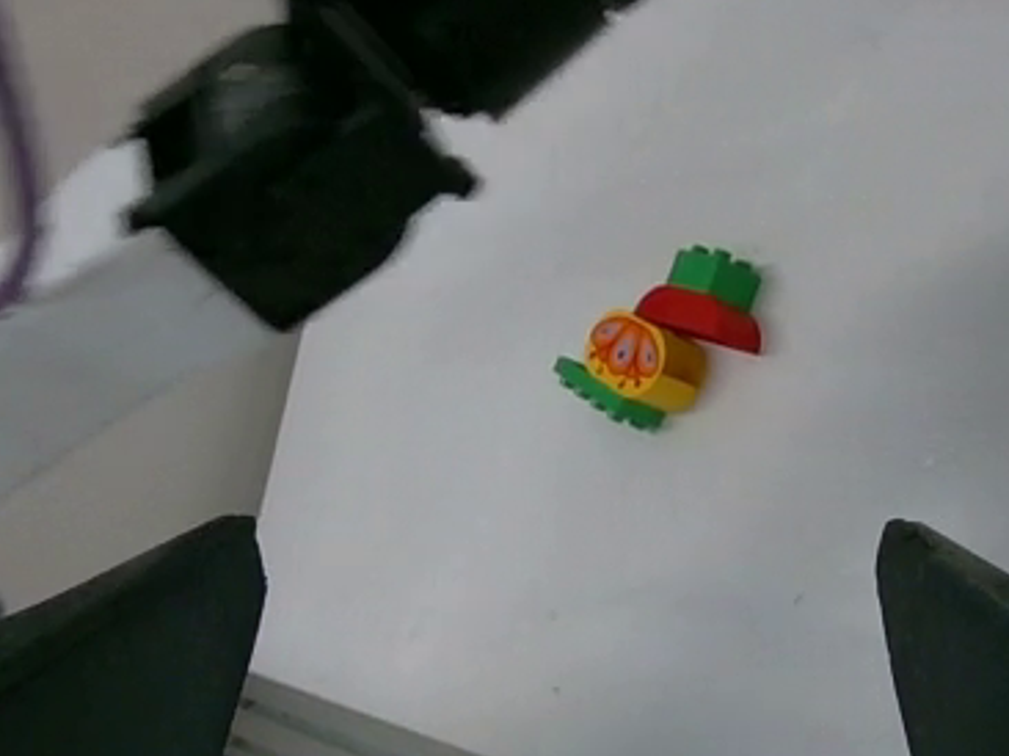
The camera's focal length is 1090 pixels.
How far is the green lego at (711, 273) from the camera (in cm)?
53.9
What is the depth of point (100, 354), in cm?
30.9
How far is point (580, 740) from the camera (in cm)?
55.0
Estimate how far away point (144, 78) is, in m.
0.906
